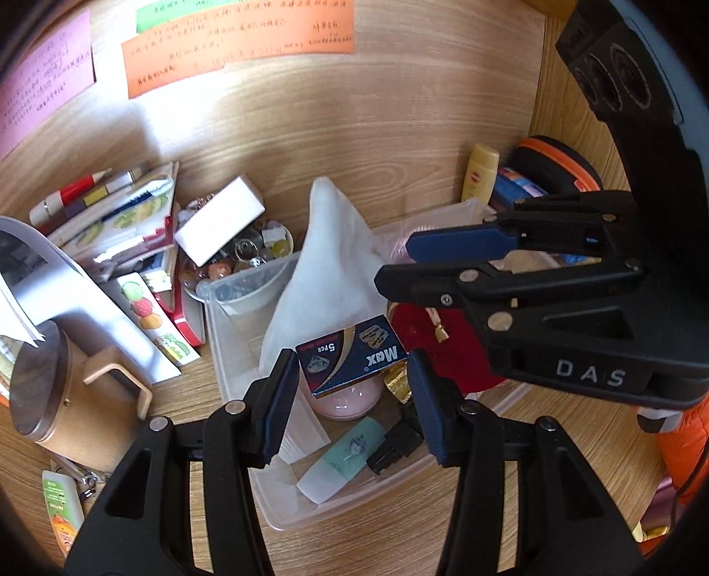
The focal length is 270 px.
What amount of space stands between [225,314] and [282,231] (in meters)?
0.091

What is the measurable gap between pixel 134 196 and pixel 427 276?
195mm

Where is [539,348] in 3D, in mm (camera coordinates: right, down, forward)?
(45, 15, 54)

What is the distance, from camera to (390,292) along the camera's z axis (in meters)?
0.125

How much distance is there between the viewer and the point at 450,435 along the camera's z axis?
0.068 m

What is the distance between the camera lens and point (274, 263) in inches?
7.48

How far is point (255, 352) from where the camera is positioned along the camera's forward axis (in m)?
0.221

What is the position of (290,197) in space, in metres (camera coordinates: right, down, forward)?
(-0.069, -0.095, 0.274)

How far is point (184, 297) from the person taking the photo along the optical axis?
0.193 meters

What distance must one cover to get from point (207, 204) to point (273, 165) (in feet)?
0.313

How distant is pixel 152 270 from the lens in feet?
0.485

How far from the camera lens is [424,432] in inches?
3.31

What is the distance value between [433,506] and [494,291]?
6.31 inches

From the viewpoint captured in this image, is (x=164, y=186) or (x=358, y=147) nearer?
(x=164, y=186)

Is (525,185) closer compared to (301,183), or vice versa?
(301,183)

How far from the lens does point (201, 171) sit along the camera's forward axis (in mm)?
211

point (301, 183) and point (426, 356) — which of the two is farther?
point (301, 183)
